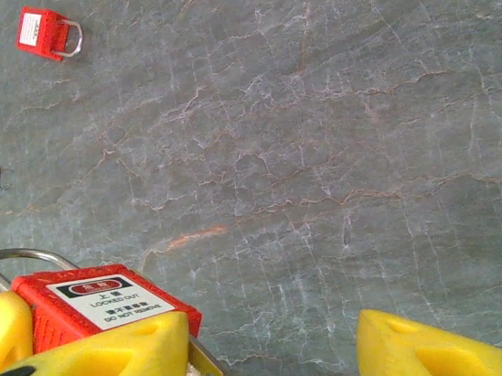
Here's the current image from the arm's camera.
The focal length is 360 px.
If you covered the half of the photo that does show the red padlock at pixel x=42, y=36, which half would stay visible, left or right?
(1) left
(2) right
Answer: (2) right
Hooking the red padlock and towing it leftward across the picture would take it which way, toward the centre or away from the centre?
(1) away from the centre
(2) toward the centre
Answer: (1) away from the centre
